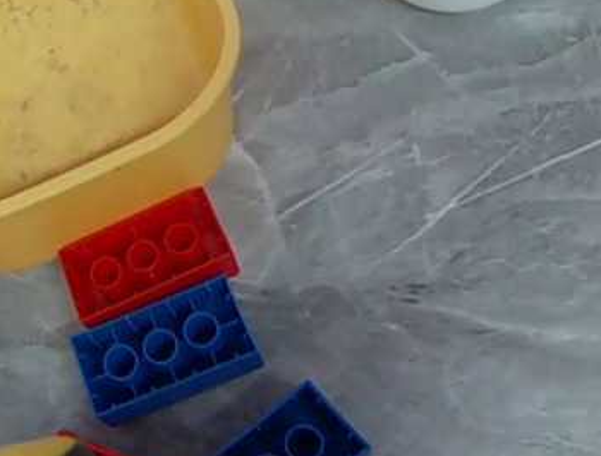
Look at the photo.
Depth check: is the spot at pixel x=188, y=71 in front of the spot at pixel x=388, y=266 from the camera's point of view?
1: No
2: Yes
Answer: 1: No
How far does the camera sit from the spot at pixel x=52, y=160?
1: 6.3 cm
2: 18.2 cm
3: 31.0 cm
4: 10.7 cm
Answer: 3: 31.0 cm
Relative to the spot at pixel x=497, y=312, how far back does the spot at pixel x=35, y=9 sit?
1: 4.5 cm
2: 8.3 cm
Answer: 2: 8.3 cm
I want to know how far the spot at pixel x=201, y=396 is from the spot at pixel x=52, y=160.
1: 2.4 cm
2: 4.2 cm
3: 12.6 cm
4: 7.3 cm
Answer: 3: 12.6 cm
